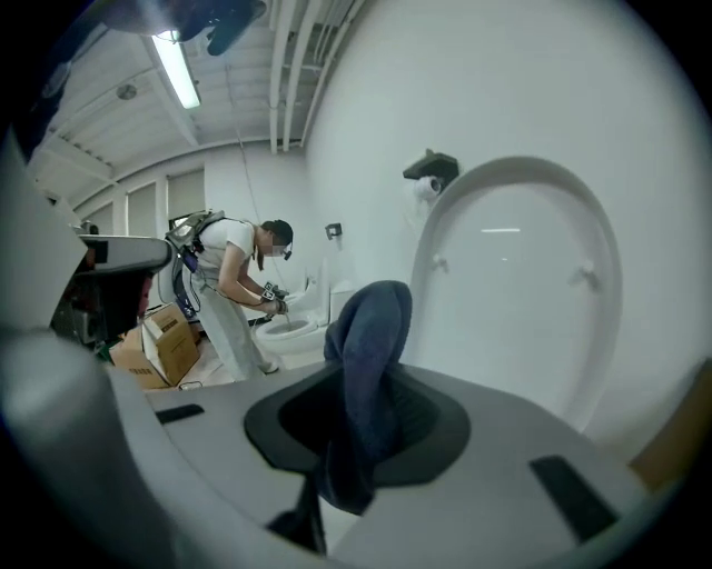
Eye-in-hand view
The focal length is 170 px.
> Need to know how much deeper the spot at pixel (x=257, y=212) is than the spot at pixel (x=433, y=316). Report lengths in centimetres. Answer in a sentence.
Behind the spot at pixel (x=433, y=316), at a greater camera distance, sits the spot at pixel (x=257, y=212), by 167.0 cm.
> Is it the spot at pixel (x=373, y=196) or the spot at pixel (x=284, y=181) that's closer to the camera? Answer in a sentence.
Between the spot at pixel (x=373, y=196) and the spot at pixel (x=284, y=181), the one closer to the camera is the spot at pixel (x=373, y=196).
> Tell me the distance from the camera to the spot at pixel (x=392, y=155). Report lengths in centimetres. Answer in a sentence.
In this image, the depth of the spot at pixel (x=392, y=155) is roughly 65.1 cm.
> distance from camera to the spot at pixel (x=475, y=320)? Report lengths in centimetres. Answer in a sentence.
The distance between the lens and the spot at pixel (x=475, y=320) is 26.4 cm.
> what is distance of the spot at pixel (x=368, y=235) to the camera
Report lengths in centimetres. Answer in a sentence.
The z-distance from the camera to the spot at pixel (x=368, y=235) is 100.1 cm.
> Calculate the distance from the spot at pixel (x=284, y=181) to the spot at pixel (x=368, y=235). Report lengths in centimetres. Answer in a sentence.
The spot at pixel (x=284, y=181) and the spot at pixel (x=368, y=235) are 195.8 cm apart.
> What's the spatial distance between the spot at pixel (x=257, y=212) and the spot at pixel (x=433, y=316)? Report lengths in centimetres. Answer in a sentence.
Measured point to point, the spot at pixel (x=257, y=212) and the spot at pixel (x=433, y=316) are 251.3 cm apart.
